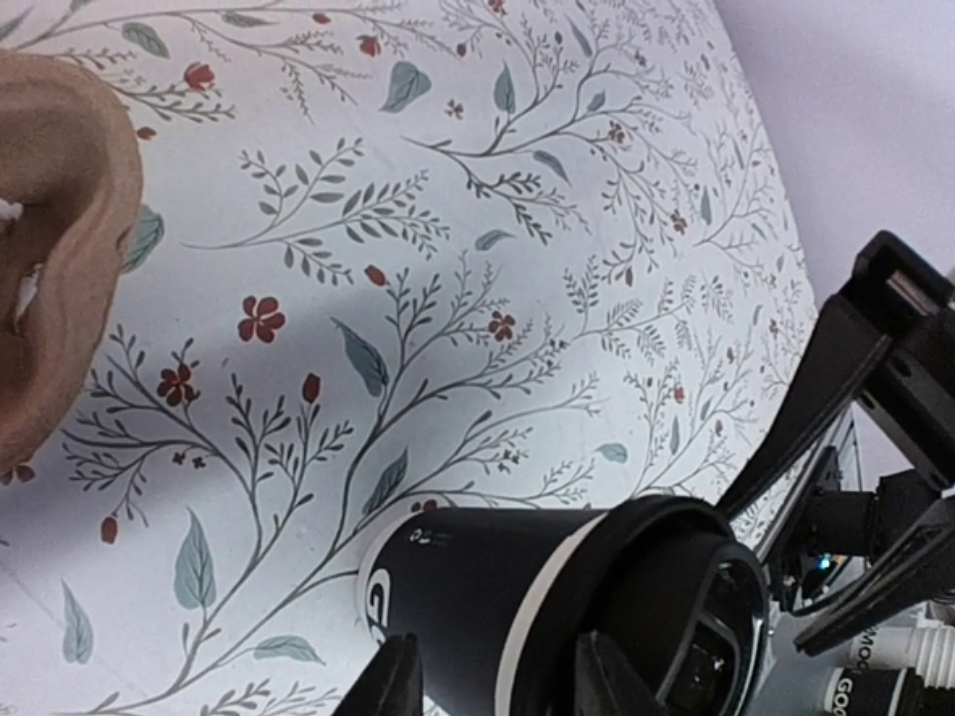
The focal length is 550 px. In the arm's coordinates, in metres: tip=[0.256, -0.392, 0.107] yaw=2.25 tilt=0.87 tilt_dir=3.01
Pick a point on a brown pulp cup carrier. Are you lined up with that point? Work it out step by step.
Brown pulp cup carrier: pixel (62, 154)
Spot straight below the gripper: (299, 559)
Error right in the picture ≈ -0.089 m
Error up in the picture ≈ 0.110 m
Picture right, in the arm's axes = (cos(yaw), sin(yaw)) = (cos(2.25), sin(2.25)) = (-0.628, 0.778)
Picture up, in the arm's axes = (-sin(yaw), cos(yaw)) = (-0.778, -0.628)
Move = error right · picture right + error up · picture up = -0.089 · (-0.628, 0.778) + 0.110 · (-0.778, -0.628) = (-0.030, -0.138) m
New position = tip + move = (0.256, -0.392) + (-0.030, -0.138) = (0.226, -0.530) m
Length of the move = √((-0.030)² + (-0.138)²) = 0.141 m
Lined up (within 0.02 m)? 0.141 ≥ 0.02, so no
